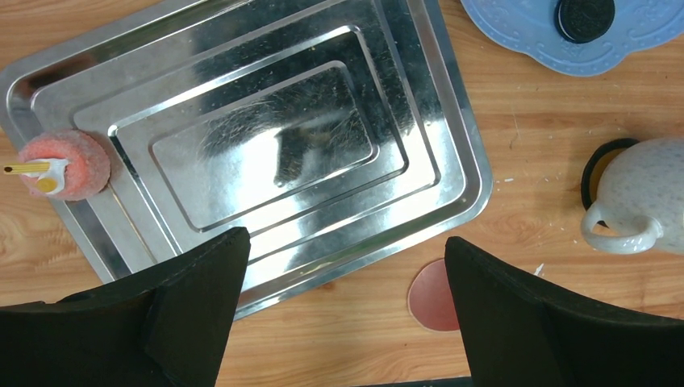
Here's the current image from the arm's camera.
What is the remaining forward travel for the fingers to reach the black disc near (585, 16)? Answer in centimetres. 22
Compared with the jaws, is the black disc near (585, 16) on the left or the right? right
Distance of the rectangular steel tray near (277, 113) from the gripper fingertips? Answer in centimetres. 18
